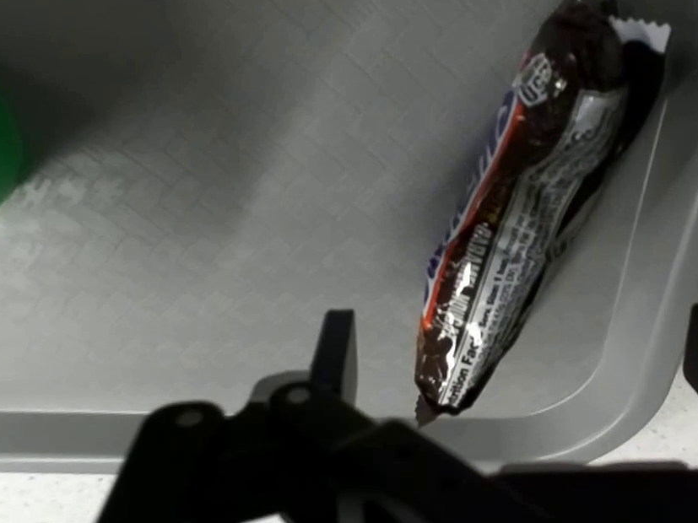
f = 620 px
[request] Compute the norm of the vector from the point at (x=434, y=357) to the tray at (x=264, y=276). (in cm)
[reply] Roughly 5.9 centimeters.
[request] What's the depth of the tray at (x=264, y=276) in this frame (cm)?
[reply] Depth: 19.9 centimeters.
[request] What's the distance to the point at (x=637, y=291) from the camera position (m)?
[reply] 0.194 meters, roughly.
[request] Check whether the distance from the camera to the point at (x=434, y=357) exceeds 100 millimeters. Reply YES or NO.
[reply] YES
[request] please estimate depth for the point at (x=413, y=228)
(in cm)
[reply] About 18.3 centimeters from the camera.
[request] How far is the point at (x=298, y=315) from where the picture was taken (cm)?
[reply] The point at (x=298, y=315) sits about 20.8 centimeters away.
